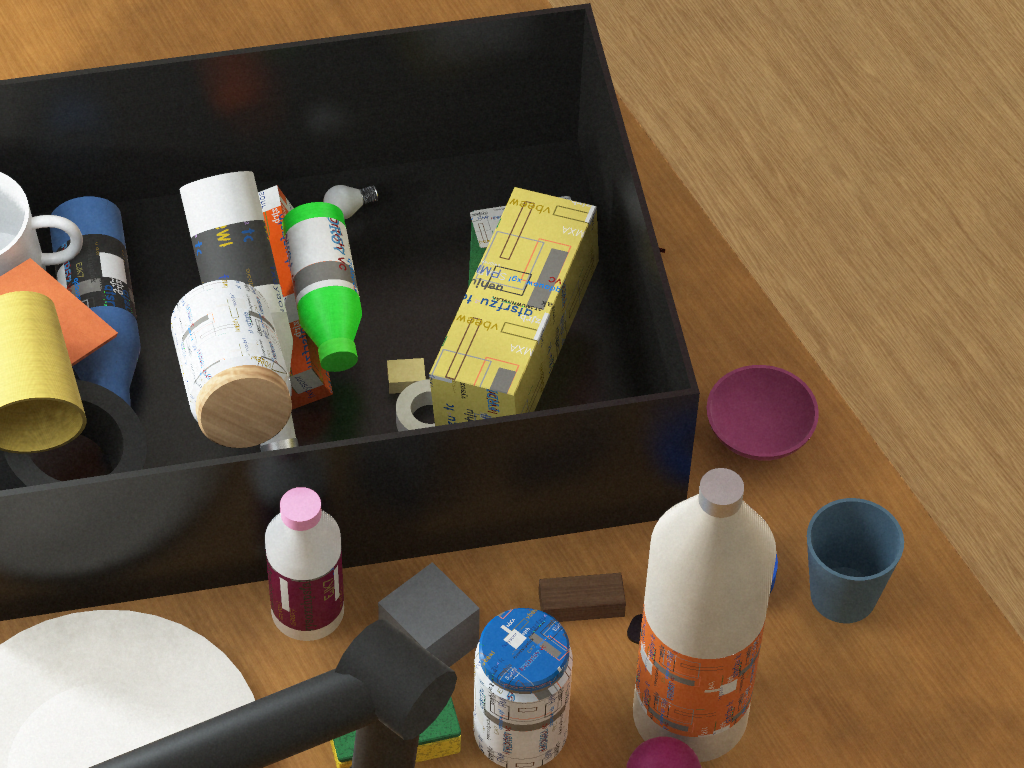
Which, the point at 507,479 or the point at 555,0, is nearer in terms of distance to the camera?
the point at 507,479

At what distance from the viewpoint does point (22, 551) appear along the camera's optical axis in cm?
222.6

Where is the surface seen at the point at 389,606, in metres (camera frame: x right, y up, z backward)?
(-0.093, -0.168, -2.250)

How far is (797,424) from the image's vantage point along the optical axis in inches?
94.91

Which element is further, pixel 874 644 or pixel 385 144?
pixel 385 144

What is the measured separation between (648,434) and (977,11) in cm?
154.0

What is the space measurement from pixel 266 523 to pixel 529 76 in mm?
485

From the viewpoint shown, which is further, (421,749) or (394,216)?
(394,216)

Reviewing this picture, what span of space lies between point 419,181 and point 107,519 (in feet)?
1.61

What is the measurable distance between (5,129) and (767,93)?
1.34m

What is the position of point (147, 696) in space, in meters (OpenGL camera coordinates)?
(-0.277, -0.237, -2.258)

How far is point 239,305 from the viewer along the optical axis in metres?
2.26

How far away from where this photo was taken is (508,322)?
7.604 feet

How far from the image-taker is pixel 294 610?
2.26 meters

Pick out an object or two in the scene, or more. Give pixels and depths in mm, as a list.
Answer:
- bulb (350,198): 2511 mm
- bowl (762,412): 2422 mm

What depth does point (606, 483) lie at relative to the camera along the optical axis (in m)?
2.31

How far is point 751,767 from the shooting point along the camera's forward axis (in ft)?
7.34

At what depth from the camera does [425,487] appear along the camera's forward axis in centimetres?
226.1
